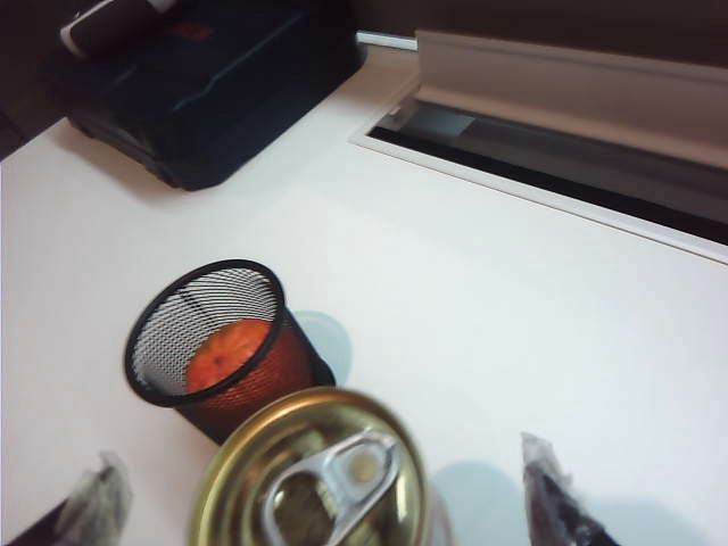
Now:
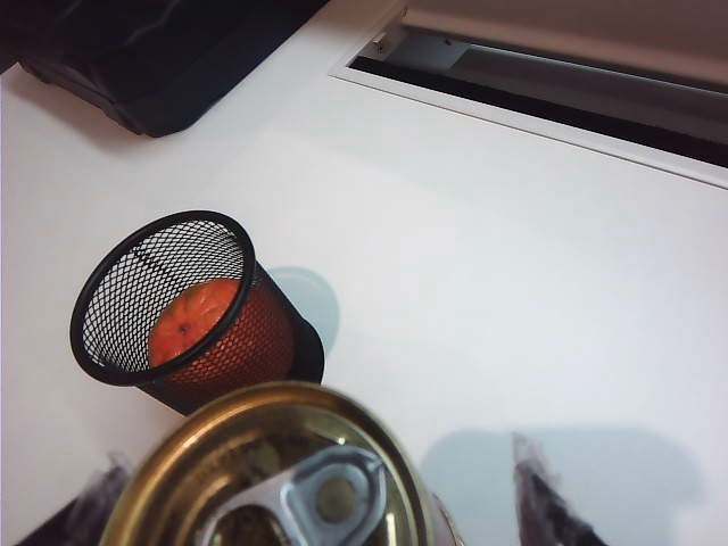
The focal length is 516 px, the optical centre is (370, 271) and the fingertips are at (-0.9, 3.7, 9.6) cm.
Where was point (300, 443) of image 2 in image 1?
[339, 430]
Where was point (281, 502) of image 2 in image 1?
[325, 468]
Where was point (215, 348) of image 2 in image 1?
[247, 378]
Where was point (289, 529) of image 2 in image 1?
[331, 486]
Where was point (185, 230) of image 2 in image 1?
[225, 276]
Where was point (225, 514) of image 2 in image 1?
[286, 476]
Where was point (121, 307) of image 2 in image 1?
[165, 341]
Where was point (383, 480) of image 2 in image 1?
[397, 454]
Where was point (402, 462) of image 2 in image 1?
[411, 442]
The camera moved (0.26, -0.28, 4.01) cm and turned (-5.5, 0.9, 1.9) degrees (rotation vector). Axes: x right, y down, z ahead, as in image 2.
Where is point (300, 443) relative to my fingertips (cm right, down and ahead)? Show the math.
Same point in image 1: (339, 430)
Lens distortion: small
With the camera's turn undone = (339, 430) rotated by (5.5, -0.9, -1.9) degrees = (336, 378)
Shift in y = 378 − 443 = -65 px
Pixels from centre = 378 − 271 = 107 px
Depth = (focal length × move down − pixels from centre × move ahead) / shift = (516 × (-0.28) − 107 × 4.01) / (-65) = (-144.48 − 429.07) / (-65) = -573.55 / (-65) = 8.8 cm
Right of the camera = (x − centre x) × depth / focal length = (300 − 370) × 8.8 / 516 = -1.2 cm
Down from the camera = (y − centre y) × depth / focal length = (443 − 271) × 8.8 / 516 = 2.9 cm
Offset = (right, down, depth) − fingertips = (-1.2, 2.9, 8.8) − (-0.9, 3.7, 9.6) = (-0.3, -0.8, -0.8) cm
Is that point where the fingertips would close? maybe
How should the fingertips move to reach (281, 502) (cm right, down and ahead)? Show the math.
Same point in image 1: (325, 468)
Lens distortion: small
With the camera's turn undone = (325, 468) rotated by (5.5, -0.9, -1.9) degrees = (324, 415)
Shift in y = 415 − 502 = -87 px
Pixels from centre = 415 − 271 = 144 px
Depth = (focal length × move down − pixels from centre × move ahead) / shift = (516 × (-0.28) − 144 × 4.01) / (-87) = (-144.48 − 577.44) / (-87) = -721.92 / (-87) = 8.3 cm
Right of the camera = (x − centre x) × depth / focal length = (281 − 370) × 8.3 / 516 = -1.4 cm
Down from the camera = (y − centre y) × depth / focal length = (502 − 271) × 8.3 / 516 = 3.7 cm
Offset = (right, down, depth) − fingertips = (-1.4, 3.7, 8.3) − (-0.9, 3.7, 9.6) = (-0.5, 0.0, -1.3) cm
Is that point where the fingertips would close? yes
